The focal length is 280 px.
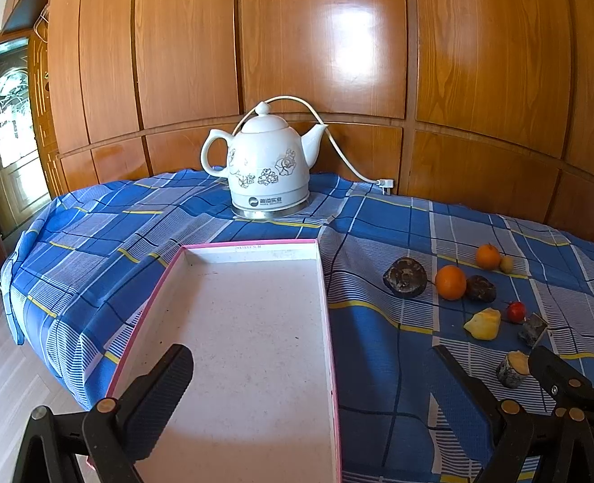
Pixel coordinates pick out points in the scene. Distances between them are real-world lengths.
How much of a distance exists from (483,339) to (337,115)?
1.682 feet

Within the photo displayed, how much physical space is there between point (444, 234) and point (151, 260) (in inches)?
18.33

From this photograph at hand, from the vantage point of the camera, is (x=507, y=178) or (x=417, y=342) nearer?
(x=417, y=342)

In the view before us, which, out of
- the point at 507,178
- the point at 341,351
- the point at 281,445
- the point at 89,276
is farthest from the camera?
the point at 507,178

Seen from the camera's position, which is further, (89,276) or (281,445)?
(89,276)

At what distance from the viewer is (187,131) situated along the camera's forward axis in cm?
69.8

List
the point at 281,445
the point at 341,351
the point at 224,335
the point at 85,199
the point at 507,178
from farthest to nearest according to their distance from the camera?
the point at 85,199, the point at 507,178, the point at 224,335, the point at 341,351, the point at 281,445

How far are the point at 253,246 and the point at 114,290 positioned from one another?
0.197 metres

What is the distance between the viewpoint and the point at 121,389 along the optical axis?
0.184 meters

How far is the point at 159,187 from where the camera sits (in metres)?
0.709

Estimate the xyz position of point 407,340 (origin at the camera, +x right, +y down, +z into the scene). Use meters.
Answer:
(0.110, 0.097, 0.248)

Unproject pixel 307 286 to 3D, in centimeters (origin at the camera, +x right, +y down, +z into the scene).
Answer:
(1.2, 5.2, 31.9)

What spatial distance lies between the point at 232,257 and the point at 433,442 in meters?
0.317

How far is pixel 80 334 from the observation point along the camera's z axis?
257 mm

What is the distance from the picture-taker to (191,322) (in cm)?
27.8

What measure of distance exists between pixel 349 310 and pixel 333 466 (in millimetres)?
156

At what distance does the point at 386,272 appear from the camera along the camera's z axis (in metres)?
0.315

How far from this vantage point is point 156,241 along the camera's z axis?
17.18 inches

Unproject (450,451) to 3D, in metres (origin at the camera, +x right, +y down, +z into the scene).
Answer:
(0.117, 0.157, 0.140)

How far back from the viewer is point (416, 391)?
0.195 metres

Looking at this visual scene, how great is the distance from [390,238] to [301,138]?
23.4 cm

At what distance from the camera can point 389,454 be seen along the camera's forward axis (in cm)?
14.8

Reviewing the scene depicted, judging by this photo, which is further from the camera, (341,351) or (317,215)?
(317,215)
